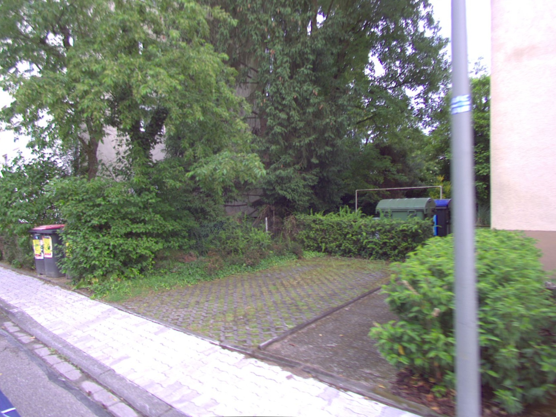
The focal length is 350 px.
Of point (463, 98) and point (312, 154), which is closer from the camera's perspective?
point (463, 98)

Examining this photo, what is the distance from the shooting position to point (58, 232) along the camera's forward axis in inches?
262

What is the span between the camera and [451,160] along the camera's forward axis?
28.6m

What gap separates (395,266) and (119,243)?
569 cm

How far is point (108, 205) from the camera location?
6101 millimetres

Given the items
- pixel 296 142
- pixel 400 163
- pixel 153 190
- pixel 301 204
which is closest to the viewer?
pixel 153 190

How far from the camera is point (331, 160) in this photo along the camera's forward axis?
10992 millimetres

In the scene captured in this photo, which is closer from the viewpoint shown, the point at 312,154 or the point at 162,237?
the point at 162,237

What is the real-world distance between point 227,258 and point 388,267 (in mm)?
3531

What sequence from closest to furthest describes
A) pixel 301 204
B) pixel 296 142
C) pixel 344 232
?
pixel 344 232, pixel 296 142, pixel 301 204

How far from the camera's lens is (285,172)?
980cm

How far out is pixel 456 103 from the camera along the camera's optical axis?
206 centimetres

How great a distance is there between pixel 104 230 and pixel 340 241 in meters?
5.76

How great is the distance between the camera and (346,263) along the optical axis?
8274 mm

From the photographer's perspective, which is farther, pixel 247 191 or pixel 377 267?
pixel 247 191

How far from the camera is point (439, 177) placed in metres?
24.0

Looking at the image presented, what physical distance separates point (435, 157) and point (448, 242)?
29.3 m

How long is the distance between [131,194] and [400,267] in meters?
5.83

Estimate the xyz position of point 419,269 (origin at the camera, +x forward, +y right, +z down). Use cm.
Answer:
(709, 281, 117)

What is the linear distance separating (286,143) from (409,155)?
12970 mm

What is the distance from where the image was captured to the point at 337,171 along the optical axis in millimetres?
10930

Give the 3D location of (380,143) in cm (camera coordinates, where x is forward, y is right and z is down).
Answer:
(1854, 536, -331)

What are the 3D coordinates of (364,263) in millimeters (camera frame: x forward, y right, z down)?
(8216, 2000, 1237)
